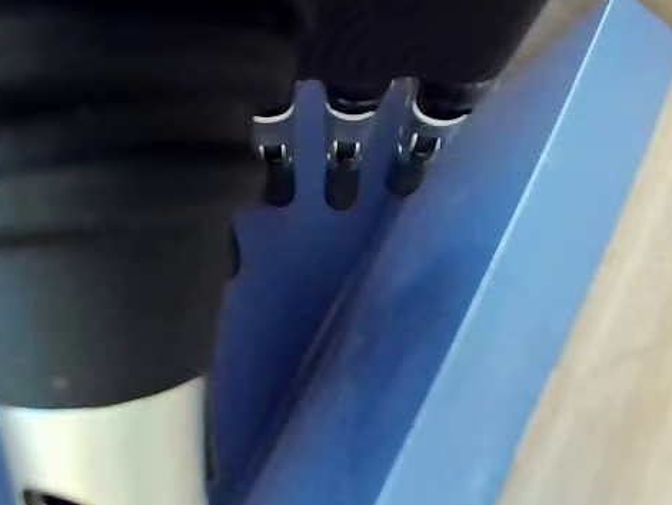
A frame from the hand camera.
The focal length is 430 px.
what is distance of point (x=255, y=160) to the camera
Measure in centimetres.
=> ~6.6 cm.
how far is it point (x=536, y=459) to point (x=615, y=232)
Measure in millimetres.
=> ~97 mm.
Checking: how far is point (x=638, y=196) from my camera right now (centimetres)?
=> ~19.3 cm.
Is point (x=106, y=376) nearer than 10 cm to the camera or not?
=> Yes.
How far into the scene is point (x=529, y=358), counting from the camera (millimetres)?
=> ~173 mm.
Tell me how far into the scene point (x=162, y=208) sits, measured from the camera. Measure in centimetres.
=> ~5.5 cm.
